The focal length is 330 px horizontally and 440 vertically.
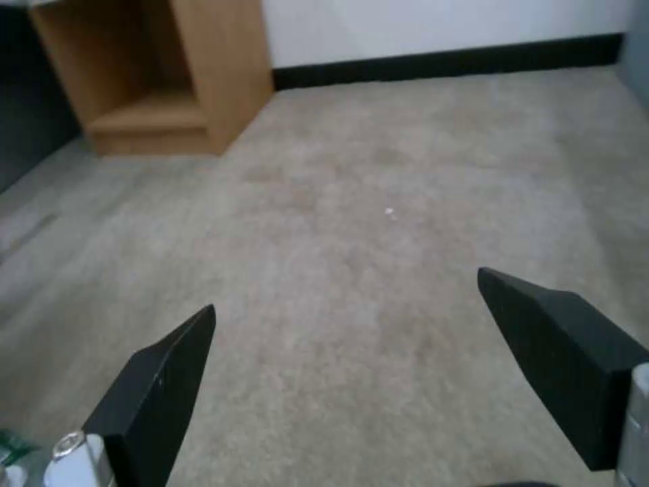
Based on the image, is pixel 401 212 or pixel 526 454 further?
pixel 401 212

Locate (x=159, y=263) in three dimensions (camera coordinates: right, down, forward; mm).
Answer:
(-256, 29, 513)

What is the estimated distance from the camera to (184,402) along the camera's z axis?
0.337 ft

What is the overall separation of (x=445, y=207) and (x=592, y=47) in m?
0.52

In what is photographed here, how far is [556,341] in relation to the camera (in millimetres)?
88

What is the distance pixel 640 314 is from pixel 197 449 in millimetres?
441

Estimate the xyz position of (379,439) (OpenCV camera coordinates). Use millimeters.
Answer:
(49, 132, 290)

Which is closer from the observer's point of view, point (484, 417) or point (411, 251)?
point (484, 417)

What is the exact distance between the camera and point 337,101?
2.721 ft

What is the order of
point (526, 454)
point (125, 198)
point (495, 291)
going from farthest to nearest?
point (125, 198) → point (526, 454) → point (495, 291)

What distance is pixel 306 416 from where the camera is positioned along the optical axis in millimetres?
315

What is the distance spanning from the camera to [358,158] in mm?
623

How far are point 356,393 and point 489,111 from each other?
544mm

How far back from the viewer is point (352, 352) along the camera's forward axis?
0.35 m

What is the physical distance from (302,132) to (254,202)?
21.4cm

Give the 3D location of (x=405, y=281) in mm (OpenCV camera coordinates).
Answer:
(100, 40, 405)

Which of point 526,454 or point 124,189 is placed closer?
point 526,454

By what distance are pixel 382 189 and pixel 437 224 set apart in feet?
0.36

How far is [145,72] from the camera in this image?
37.84 inches

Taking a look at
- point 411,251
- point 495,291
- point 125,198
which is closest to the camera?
point 495,291

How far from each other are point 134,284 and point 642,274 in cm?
64.1

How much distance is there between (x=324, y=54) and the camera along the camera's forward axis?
0.89 metres

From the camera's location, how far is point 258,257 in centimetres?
48.2
